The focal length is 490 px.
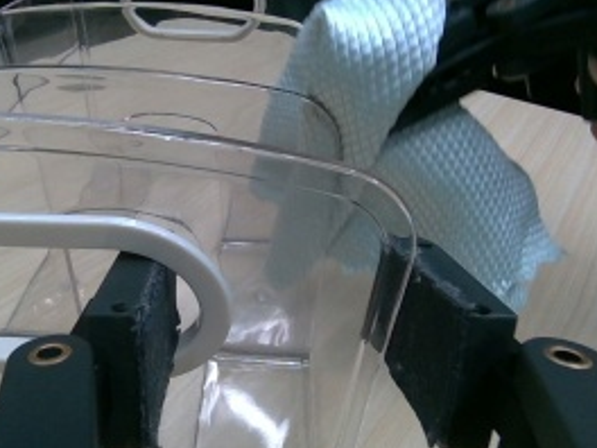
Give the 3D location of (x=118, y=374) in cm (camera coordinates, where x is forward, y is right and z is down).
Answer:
(7.0, -2.7, 2.3)

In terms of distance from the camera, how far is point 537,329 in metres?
0.26

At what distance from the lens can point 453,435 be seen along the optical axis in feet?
0.24

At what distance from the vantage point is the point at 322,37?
138 millimetres

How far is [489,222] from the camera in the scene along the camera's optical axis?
16.5 cm

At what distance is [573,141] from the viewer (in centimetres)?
43.3

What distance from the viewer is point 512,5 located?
5.41 inches

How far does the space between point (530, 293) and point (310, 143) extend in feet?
0.61

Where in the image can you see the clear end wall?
(297,245)

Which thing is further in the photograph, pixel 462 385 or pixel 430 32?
pixel 430 32

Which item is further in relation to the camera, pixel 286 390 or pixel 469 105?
pixel 469 105

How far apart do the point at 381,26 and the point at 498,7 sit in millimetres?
32

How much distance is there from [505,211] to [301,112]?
0.07 meters

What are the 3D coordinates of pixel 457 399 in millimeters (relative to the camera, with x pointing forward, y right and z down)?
(72, 22, 25)

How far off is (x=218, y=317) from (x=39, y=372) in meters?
0.04

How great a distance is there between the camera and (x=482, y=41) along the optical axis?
14.4 centimetres

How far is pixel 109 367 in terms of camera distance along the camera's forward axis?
2.75 inches

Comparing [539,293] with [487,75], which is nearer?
[487,75]
